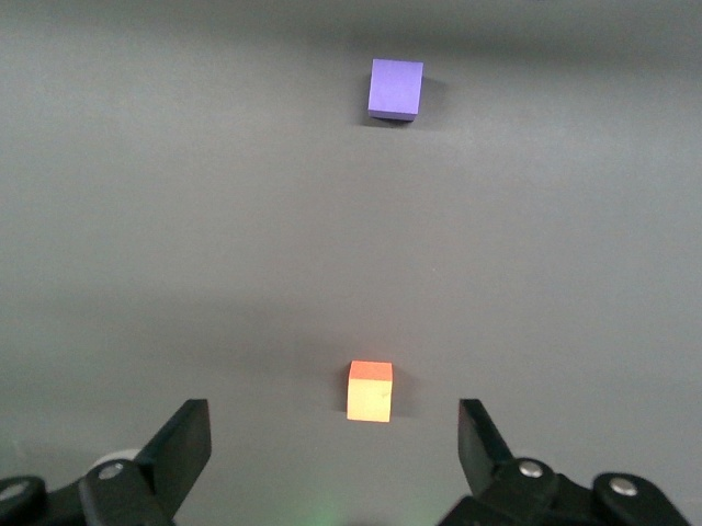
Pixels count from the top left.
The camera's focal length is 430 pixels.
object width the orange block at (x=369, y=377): 2.3 inches
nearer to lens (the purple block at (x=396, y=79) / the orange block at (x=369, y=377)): The purple block
